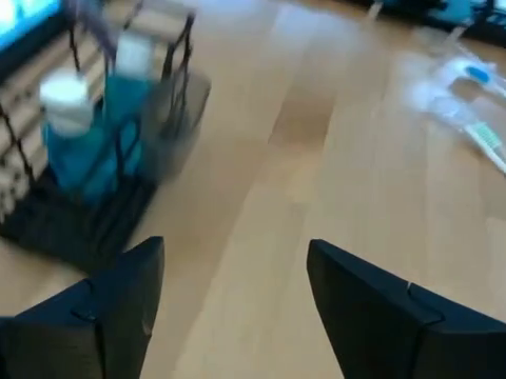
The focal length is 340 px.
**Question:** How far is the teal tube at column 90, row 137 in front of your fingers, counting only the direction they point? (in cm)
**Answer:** About 8.8cm, forward only.

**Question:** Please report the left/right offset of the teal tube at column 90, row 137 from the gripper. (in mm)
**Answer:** Just about 72mm to the left.

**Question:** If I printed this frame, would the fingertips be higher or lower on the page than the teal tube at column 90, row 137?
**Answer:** In the frame, the fingertips appear lower than the teal tube at column 90, row 137.

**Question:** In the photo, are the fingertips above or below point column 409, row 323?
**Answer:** In the photo, the fingertips are above point column 409, row 323.

